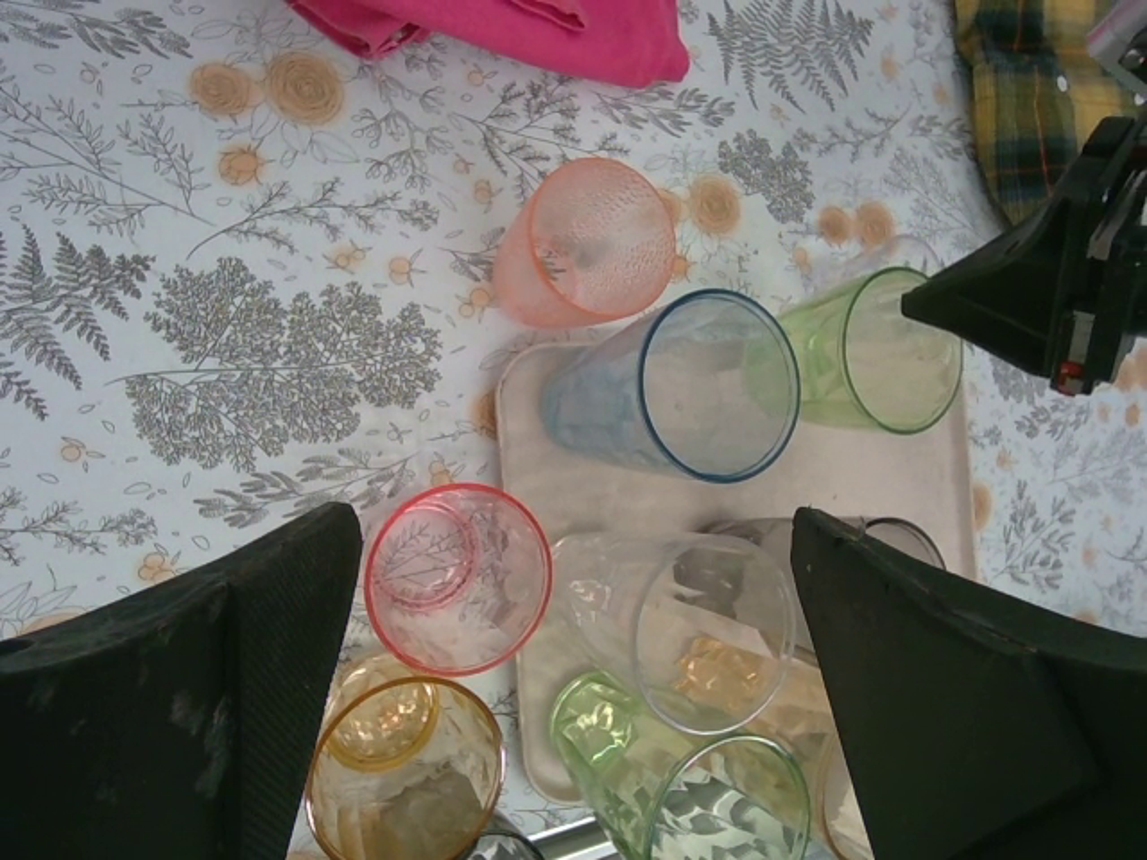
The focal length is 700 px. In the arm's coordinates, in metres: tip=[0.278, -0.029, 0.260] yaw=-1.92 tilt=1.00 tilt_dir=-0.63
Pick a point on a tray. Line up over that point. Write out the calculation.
Tray: pixel (850, 473)
Where the gripper would land: (423, 501)
Gap right in the image ≈ 0.325 m
Gap up in the image ≈ 0.014 m
Image right, in the arm's axes = (cos(yaw), sin(yaw)) = (cos(-1.92), sin(-1.92)) = (-0.342, -0.940)
Image up, in the arm's axes = (-sin(yaw), cos(yaw)) = (0.940, -0.342)
Move = gap right × image right + gap up × image up = 0.325 × (-0.342, -0.940) + 0.014 × (0.940, -0.342) = (-0.098, -0.310) m
Goal = tip + move = (0.278, -0.029) + (-0.098, -0.310) = (0.180, -0.339) m
Distance to move = √((-0.098)² + (-0.310)²) = 0.325 m
Lined up already (within 0.02 m)? 0.325 ≥ 0.02, so no
